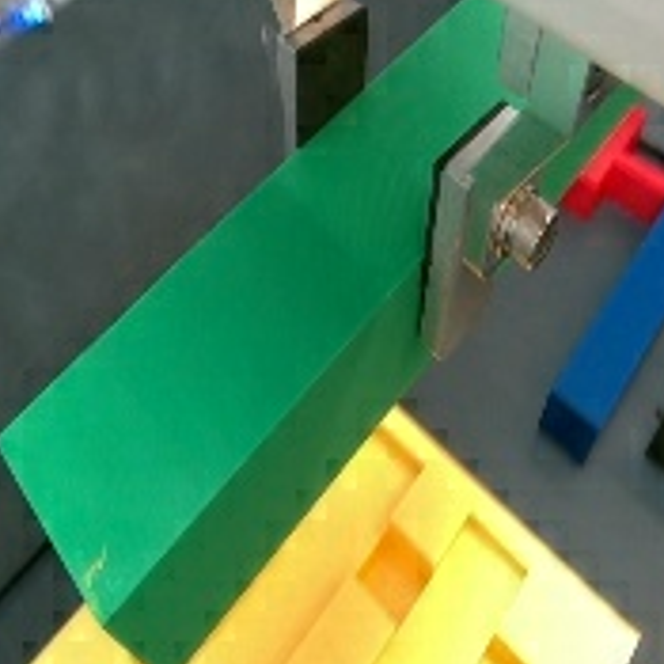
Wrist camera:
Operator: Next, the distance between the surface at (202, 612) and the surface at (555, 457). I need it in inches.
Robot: Close to 13 in.
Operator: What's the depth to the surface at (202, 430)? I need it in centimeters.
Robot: 12 cm.
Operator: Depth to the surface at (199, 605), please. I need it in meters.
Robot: That's 0.13 m.
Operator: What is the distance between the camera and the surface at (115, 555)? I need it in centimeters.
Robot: That's 11 cm.
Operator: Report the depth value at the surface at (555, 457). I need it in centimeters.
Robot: Maybe 41 cm.
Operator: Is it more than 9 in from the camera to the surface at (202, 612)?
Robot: no
